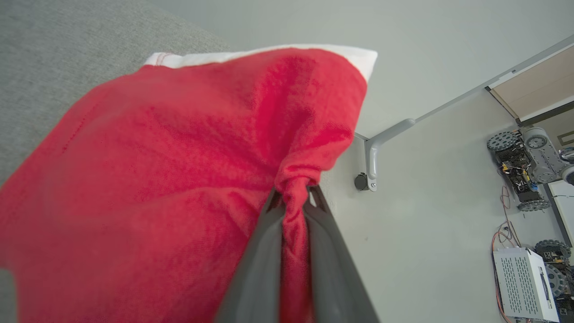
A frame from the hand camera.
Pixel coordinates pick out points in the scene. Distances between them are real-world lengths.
What is the Euclidean distance between the spot at column 508, row 307 and the spot at column 56, row 36?
About 1.545 meters.

What is the Euclidean distance between the spot at column 49, row 82 and the spot at column 70, row 56?
About 0.027 meters.

What is the Euclidean distance between the spot at column 508, row 289 and the spot at column 79, row 13?
About 1.547 meters.

Need to know the nearer one: the spot at column 508, row 307 or the spot at column 79, row 13.
The spot at column 79, row 13.

